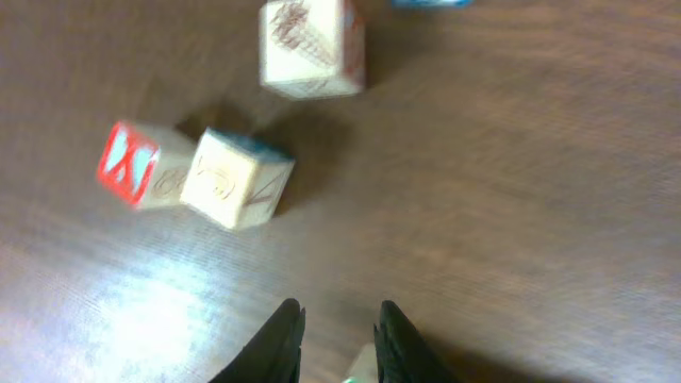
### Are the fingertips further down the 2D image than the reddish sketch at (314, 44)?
Yes.

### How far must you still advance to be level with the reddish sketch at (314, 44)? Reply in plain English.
In the pointing direction, the distance still to close between the jaws and the reddish sketch at (314, 44) is 6.0 centimeters.

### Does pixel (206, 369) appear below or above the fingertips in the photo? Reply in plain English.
In the photo, pixel (206, 369) is below the fingertips.

